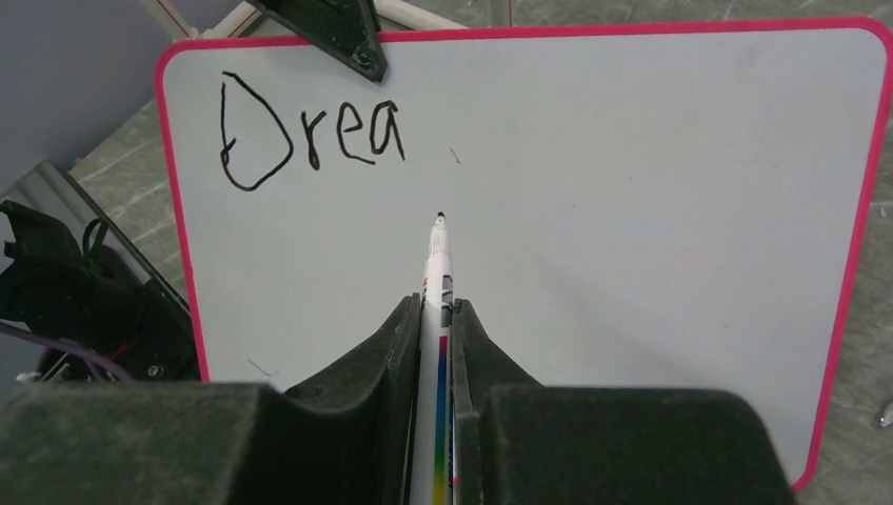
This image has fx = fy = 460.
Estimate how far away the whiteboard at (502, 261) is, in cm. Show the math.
Actual size: about 40.1 cm
Edge pixels: (186, 270), (858, 252)
Size in pixels = sqrt((858 - 186)^2 + (270 - 252)^2) = 672 px
Depth = focal length * actual size / size in pixels = 460 * 40.1 / 672 = 27.4 cm
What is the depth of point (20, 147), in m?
0.57
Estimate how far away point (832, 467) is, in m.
0.31
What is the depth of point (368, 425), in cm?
5.9
